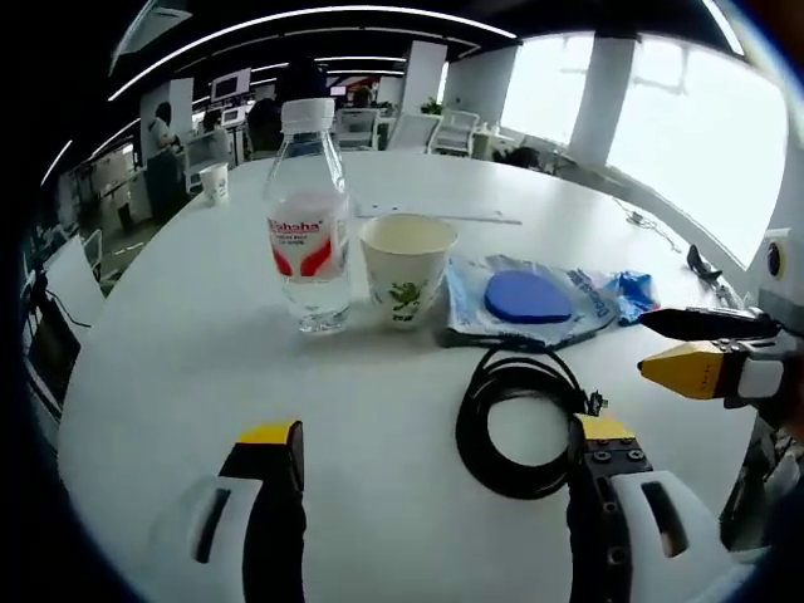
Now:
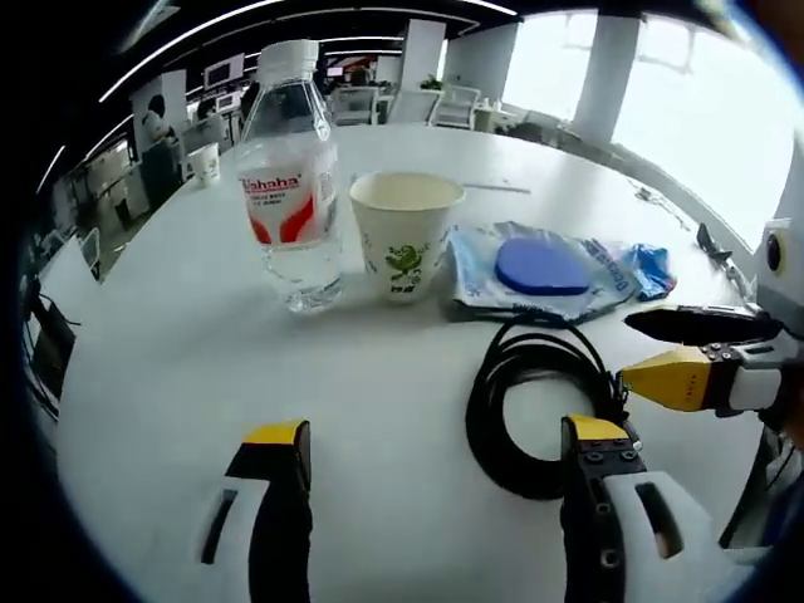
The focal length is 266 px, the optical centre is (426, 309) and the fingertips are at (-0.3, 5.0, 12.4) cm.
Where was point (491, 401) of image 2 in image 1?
[477, 416]
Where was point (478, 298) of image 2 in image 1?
[468, 326]
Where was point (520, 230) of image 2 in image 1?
[509, 263]
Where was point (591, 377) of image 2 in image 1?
[567, 395]
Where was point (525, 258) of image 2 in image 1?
[512, 289]
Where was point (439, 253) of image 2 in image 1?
[435, 287]
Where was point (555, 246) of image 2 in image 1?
[541, 278]
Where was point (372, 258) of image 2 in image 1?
[377, 291]
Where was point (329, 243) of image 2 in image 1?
[342, 277]
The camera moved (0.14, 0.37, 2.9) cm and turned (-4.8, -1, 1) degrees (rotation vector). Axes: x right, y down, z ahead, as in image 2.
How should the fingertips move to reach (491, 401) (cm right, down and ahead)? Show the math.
In image 1: (477, 416)
Lens distortion: too large to triangulate
Estimated depth ≈ 14.4 cm
Right of the camera ≈ 3.7 cm
Down from the camera ≈ 5.3 cm
From the fingertips = (right, down, depth) - fingertips = (3.7, 5.3, 14.4) - (-0.3, 5.0, 12.4) = (4.0, 0.3, 2.0) cm
Would closing now pinch that exact spot? no
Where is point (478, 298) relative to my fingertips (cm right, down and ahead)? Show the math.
In image 1: (468, 326)
Lens distortion: small
Without the rotation = (468, 326) rotated by (4.8, 1, -1) degrees = (473, 303)
Parallax in x = 473 - 478 = -5 px, too small to triangulate
Estimated depth ≈ 19.3 cm
Right of the camera = (x - centre x) * depth / focal length = (478 - 426) * 19.3 / 266 = 3.8 cm
Down from the camera = (y - centre y) * depth / focal length = (298 - 309) * 19.3 / 266 = -0.8 cm
From the fingertips = (right, down, depth) - fingertips = (3.8, -0.8, 19.3) - (-0.3, 5.0, 12.4) = (4.1, -5.8, 6.9) cm
Would closing now pinch that exact spot? no
